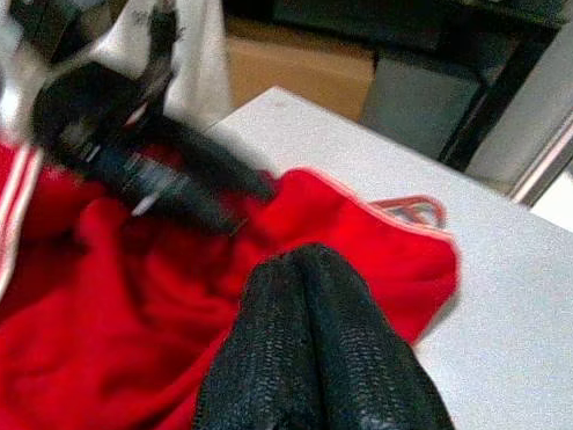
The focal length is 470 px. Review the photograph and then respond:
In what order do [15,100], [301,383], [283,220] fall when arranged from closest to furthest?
[301,383] → [15,100] → [283,220]

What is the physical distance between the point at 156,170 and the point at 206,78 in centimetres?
69.2

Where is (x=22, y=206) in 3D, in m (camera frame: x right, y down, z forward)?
(-0.119, -0.004, 0.201)

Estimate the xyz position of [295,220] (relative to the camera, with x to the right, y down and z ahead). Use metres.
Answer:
(0.005, 0.004, 0.275)

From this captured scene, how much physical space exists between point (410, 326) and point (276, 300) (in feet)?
0.65

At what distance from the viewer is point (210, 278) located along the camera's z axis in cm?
21.2

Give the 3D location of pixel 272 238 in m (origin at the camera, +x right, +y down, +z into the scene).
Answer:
(-0.008, 0.013, 0.256)

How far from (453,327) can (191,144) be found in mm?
178

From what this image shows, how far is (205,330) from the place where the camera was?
0.632ft

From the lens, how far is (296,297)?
76mm

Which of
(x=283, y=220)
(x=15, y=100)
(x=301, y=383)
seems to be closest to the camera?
(x=301, y=383)

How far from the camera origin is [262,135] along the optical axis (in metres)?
0.35

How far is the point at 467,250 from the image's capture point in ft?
1.06

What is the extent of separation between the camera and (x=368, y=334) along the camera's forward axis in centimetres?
6.7

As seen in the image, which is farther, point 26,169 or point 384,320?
point 26,169

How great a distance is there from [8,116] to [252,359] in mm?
185

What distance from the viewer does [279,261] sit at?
0.296 ft

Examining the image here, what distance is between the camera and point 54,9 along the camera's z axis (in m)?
0.17

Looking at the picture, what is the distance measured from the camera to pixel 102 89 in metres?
0.21

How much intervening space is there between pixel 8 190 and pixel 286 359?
19.0cm

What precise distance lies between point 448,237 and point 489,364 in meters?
0.09

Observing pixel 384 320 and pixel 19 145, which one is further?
pixel 19 145

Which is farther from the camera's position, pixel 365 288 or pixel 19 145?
pixel 19 145
